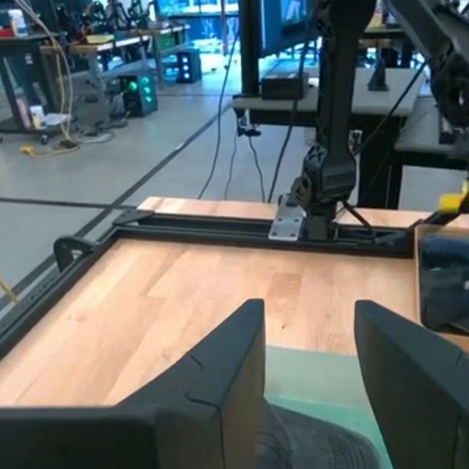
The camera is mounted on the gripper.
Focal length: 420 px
How would you describe where the hat at (315, 448) is, relative to the fingers, on all three gripper axes, in cm? Digits only. Positive means right and down and forward.
+3.1, +22.3, +16.7

